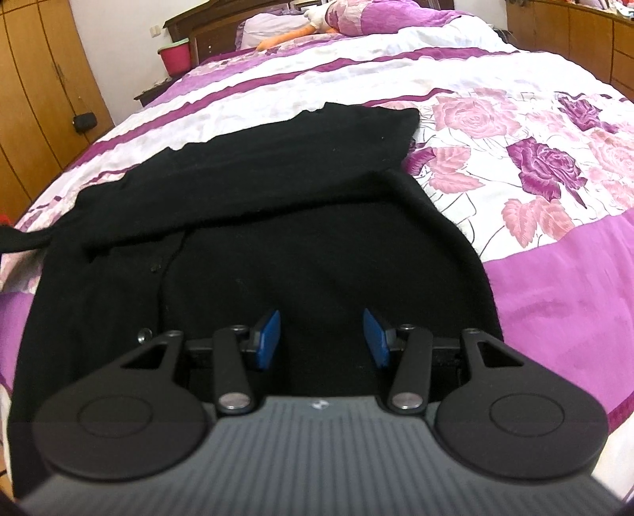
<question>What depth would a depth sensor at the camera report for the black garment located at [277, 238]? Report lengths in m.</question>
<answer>0.203</answer>
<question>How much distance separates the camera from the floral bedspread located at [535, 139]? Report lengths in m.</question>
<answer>0.234</answer>
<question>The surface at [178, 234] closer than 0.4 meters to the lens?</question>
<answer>Yep.</answer>
